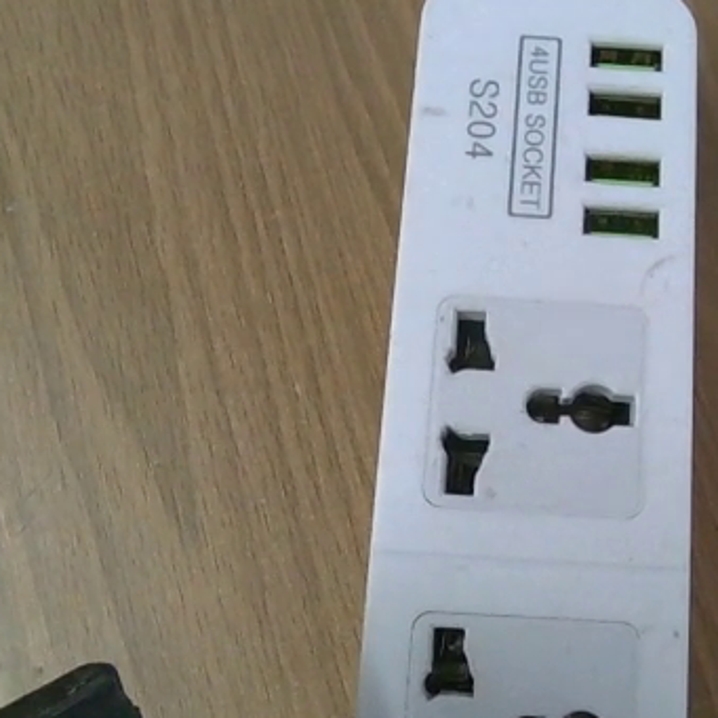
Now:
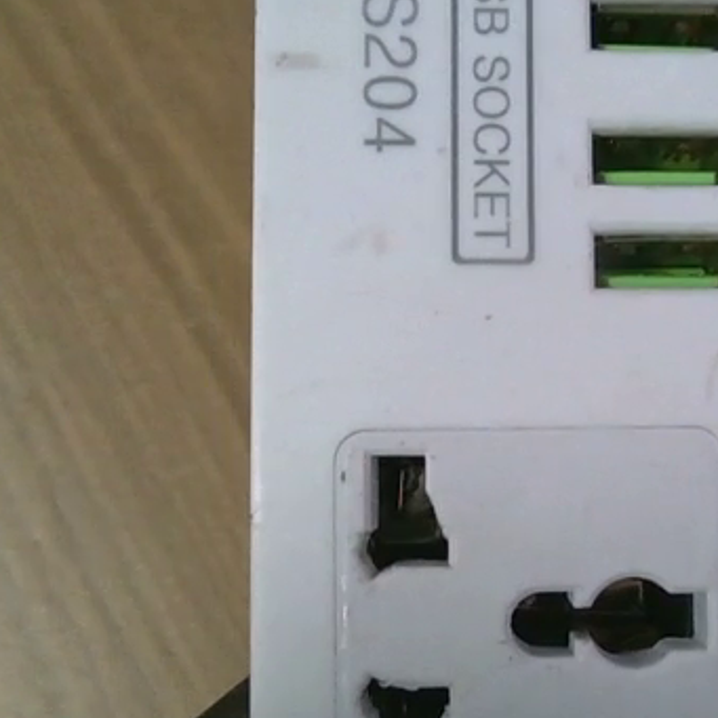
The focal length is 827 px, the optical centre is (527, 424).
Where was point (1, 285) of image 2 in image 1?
[305, 239]
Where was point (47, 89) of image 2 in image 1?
[353, 134]
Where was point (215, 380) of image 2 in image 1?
hidden
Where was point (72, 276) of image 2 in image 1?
[348, 241]
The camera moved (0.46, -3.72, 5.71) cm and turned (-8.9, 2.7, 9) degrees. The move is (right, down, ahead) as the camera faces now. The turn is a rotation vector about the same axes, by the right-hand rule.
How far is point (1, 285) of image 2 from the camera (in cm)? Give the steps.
In image 1: (305, 239)
Lens distortion: too large to triangulate
Depth ≈ 9.9 cm
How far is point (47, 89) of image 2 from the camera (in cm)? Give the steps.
In image 1: (353, 134)
Lens distortion: too large to triangulate
Depth ≈ 10.1 cm
